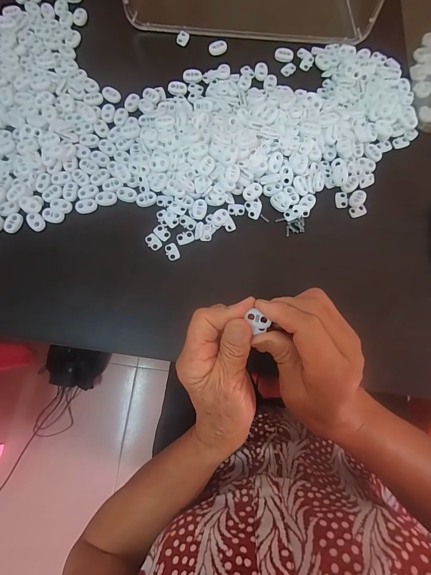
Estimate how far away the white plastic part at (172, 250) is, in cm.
30.8
